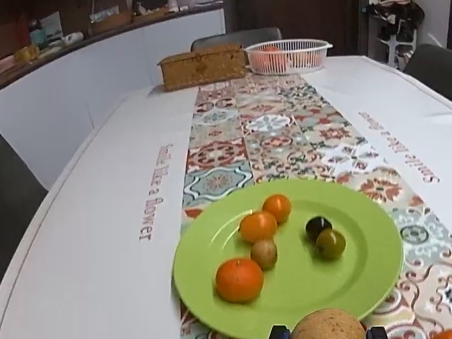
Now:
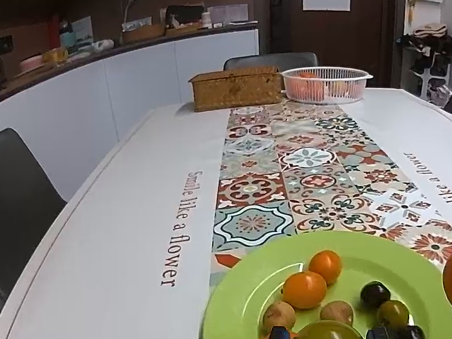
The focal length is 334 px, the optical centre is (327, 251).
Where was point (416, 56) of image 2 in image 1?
[382, 24]
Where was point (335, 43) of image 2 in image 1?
[301, 16]
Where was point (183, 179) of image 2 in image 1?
[156, 152]
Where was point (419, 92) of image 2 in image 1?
[386, 59]
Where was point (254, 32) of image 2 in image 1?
[220, 12]
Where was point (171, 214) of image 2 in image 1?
[146, 182]
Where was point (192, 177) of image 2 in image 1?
[164, 149]
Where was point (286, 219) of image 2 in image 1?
[246, 176]
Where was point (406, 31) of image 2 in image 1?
[371, 0]
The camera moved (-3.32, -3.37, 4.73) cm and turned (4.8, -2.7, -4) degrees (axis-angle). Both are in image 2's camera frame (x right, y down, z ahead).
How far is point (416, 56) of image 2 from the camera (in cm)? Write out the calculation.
In image 1: (382, 24)
Lens distortion: too large to triangulate
Depth by eye ~ 186.5 cm
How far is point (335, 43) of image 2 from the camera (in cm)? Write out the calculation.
In image 1: (301, 16)
Lens distortion: too large to triangulate
Depth by eye ~ 200.2 cm
